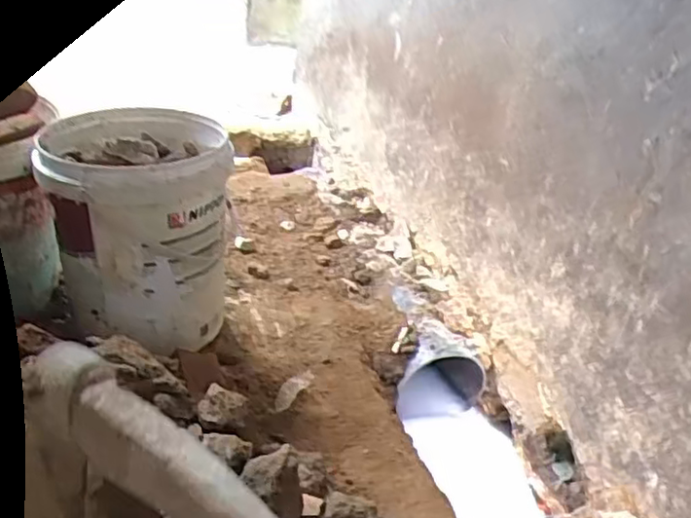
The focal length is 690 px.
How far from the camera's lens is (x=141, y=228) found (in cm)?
105.5

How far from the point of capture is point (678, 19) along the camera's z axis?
39.59 inches

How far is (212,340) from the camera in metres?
1.24

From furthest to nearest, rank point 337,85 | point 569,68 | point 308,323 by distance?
point 337,85, point 308,323, point 569,68

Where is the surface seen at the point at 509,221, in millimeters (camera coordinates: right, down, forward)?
(337, -77, 1407)

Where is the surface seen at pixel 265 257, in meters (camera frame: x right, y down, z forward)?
(-0.189, -0.003, 1.614)

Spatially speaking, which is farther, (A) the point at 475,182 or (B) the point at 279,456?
(A) the point at 475,182

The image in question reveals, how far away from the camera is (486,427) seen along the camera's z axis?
4.650 feet

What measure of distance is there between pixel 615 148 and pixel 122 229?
775 mm

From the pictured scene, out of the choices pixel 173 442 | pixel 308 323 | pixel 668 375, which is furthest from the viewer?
pixel 308 323

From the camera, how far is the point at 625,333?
1111 mm

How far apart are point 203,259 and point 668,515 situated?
0.82 m

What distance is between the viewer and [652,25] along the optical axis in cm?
105.2

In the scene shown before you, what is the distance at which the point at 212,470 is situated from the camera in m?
0.44

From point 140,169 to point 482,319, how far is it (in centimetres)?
80.6

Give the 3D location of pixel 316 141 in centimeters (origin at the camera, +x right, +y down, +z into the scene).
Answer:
(-10.6, -43.2, 252.5)

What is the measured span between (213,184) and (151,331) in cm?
29.1

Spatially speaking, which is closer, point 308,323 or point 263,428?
point 263,428

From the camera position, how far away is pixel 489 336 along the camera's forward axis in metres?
1.45

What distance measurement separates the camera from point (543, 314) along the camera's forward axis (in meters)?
1.30

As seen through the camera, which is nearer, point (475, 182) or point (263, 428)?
point (263, 428)

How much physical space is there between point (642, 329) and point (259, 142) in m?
1.77

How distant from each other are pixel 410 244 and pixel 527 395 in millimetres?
547
